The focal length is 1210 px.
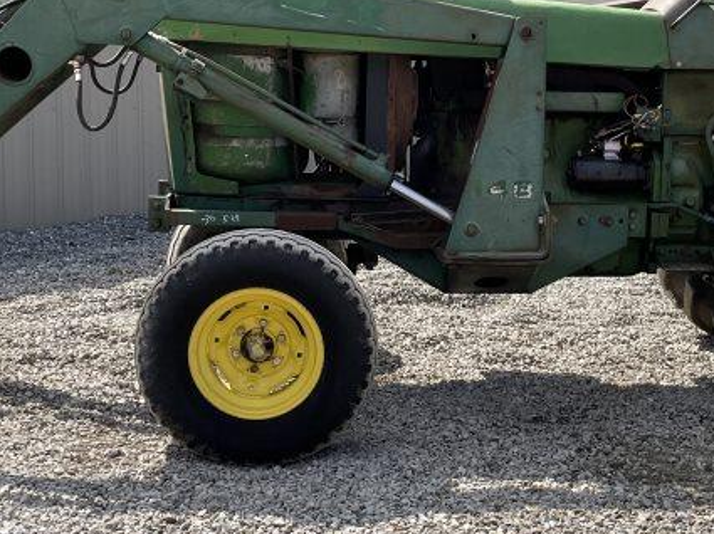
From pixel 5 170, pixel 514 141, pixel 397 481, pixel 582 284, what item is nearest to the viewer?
pixel 397 481

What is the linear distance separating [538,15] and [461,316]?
203 cm

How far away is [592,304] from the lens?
6128mm

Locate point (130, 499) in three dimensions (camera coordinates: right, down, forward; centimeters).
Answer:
(-60, 62, 329)

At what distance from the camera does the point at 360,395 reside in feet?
11.8

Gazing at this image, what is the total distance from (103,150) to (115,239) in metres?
1.11

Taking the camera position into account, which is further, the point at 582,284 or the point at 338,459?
the point at 582,284

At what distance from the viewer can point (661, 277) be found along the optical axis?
6.00 meters

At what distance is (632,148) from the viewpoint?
443 centimetres

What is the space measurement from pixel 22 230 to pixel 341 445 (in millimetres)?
5444

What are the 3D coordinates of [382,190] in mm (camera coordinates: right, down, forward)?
(90, -267, 4239)

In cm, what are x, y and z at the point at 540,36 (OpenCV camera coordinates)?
(63, -79, 411)

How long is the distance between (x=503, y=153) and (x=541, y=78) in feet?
0.99

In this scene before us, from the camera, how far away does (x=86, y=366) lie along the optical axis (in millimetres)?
4791

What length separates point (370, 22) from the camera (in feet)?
13.1

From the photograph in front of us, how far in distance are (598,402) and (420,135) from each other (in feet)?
3.82

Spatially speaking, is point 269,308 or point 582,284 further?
point 582,284

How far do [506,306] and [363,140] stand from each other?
214cm

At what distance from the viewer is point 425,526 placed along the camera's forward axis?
3082mm

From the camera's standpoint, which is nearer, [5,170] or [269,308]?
[269,308]

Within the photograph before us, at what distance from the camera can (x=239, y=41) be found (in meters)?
3.96

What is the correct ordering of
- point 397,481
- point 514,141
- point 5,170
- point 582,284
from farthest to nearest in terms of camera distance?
point 5,170
point 582,284
point 514,141
point 397,481

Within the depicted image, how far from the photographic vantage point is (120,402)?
428cm
